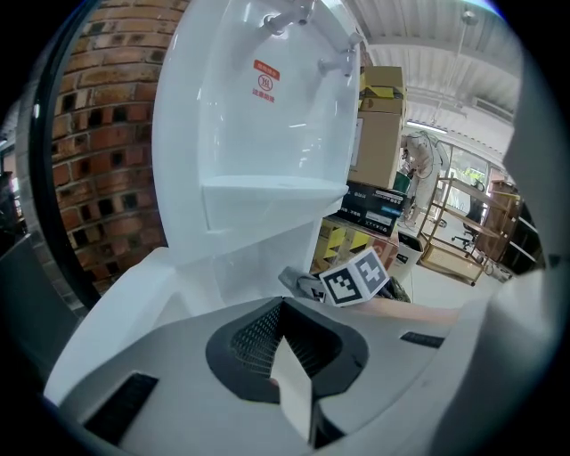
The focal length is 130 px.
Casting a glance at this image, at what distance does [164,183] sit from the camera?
0.200 ft

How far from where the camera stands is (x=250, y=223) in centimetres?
10.9

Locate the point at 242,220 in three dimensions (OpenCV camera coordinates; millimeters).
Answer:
(-34, -4, 102)

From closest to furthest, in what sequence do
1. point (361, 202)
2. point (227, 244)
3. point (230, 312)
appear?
1. point (230, 312)
2. point (227, 244)
3. point (361, 202)

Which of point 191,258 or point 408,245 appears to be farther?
point 408,245

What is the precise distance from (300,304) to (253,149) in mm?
143

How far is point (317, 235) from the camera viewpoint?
1.113 ft

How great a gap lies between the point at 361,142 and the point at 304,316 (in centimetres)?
46.2

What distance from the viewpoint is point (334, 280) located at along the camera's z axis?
0.18 meters

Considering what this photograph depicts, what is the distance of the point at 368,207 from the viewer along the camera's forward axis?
435 millimetres

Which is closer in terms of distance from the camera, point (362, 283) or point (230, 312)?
point (230, 312)

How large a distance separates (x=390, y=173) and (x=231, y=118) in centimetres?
41.0

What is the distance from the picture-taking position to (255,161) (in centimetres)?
12.8

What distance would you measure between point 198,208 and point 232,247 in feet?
0.14

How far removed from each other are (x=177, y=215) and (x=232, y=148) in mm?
74

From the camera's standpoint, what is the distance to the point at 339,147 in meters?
0.22

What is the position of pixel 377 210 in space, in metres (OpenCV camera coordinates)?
(0.318, -0.053, 0.415)

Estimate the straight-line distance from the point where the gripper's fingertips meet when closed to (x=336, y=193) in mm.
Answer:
109

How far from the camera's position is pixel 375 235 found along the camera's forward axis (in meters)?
0.40

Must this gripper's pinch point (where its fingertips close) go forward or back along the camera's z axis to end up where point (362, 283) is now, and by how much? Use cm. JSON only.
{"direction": "forward", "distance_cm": 4.9}

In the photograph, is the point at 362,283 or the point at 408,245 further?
the point at 408,245

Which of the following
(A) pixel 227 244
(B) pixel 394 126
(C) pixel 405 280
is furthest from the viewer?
(C) pixel 405 280

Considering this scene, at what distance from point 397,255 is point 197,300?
0.80 meters

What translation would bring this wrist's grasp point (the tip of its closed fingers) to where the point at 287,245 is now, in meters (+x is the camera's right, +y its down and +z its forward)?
(-0.004, 0.002, 0.261)

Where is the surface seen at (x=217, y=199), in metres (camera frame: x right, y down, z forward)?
(-0.045, -0.017, 0.083)

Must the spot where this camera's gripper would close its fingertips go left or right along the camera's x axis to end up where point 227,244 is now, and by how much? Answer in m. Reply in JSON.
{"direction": "left", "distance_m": 0.055}

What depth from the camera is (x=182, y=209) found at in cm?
7.3
